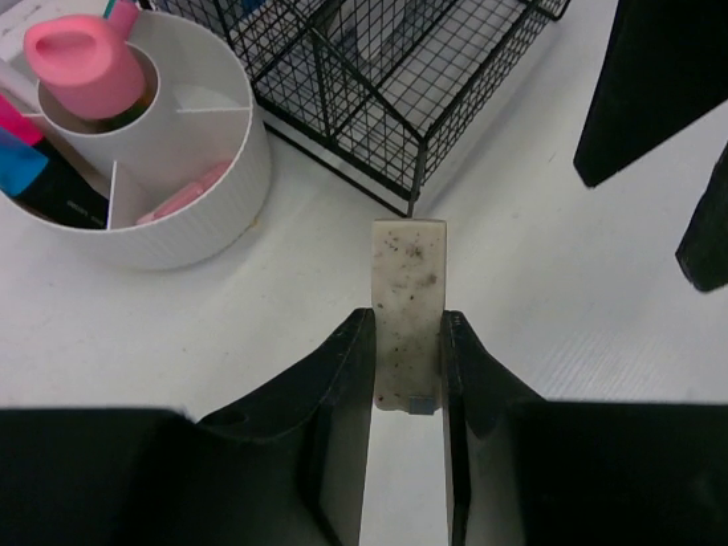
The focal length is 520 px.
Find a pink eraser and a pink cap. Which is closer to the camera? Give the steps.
Pink eraser: at (125, 12), depth: about 29.2 cm
Pink cap: at (81, 58), depth: about 23.4 cm
Comparison: 23.4 < 29.2
Closer: pink cap
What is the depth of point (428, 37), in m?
0.45
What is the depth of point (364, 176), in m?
0.40
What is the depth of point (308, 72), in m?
0.42
